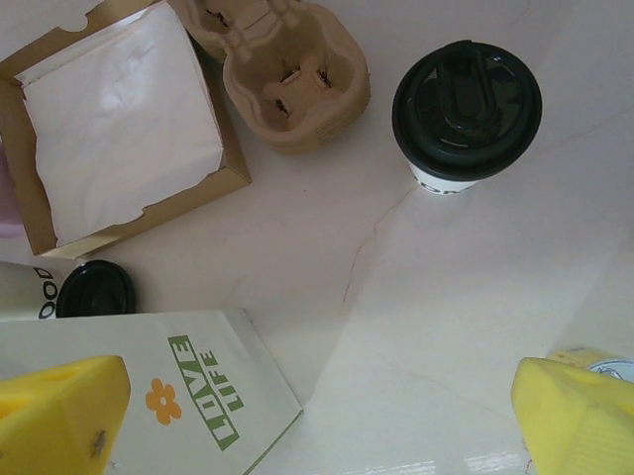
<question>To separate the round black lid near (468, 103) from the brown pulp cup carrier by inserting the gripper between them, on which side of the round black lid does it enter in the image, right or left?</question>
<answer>left</answer>
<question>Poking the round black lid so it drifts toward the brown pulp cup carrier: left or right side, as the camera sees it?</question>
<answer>right</answer>
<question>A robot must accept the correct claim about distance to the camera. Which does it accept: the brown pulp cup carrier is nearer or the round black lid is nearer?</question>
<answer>the round black lid is nearer</answer>
